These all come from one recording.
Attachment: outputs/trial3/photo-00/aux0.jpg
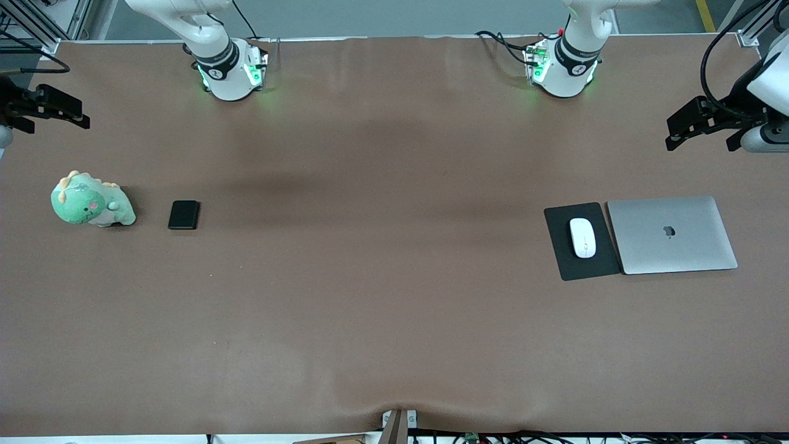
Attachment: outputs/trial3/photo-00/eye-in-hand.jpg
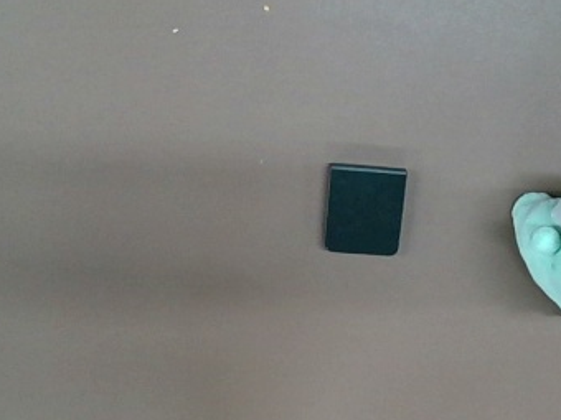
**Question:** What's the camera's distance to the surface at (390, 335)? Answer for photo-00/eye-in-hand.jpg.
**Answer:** 640 millimetres.

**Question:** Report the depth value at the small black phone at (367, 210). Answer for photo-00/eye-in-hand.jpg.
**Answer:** 604 millimetres.

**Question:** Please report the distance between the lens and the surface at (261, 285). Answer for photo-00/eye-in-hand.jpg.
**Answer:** 639 millimetres.

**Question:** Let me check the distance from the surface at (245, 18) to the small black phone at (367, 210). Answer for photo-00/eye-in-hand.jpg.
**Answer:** 203 millimetres.

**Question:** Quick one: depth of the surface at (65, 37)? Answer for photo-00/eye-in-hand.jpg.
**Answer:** 599 millimetres.

